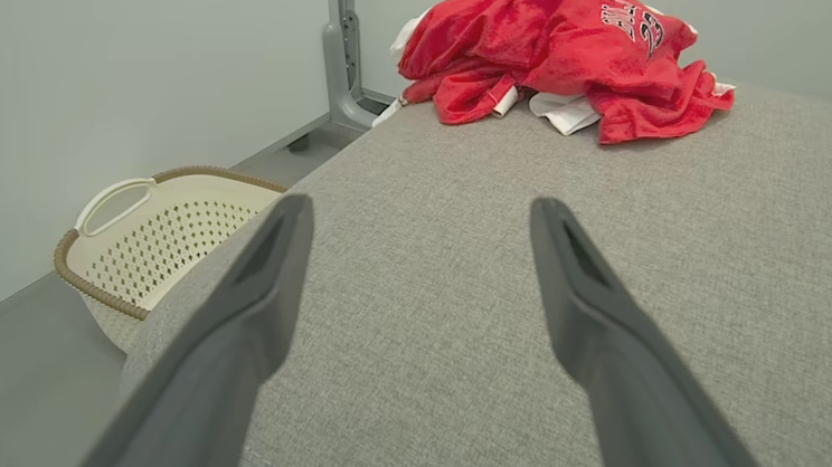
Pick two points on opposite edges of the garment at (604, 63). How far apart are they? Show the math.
Real span: about 24.5 cm
Edge pixels: (408, 38), (714, 77)
Span in the image = sqrt((714 - 408)^2 + (77 - 38)^2) = 308 px
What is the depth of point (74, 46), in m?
0.61
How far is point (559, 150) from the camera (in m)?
0.37
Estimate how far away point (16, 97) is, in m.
0.57
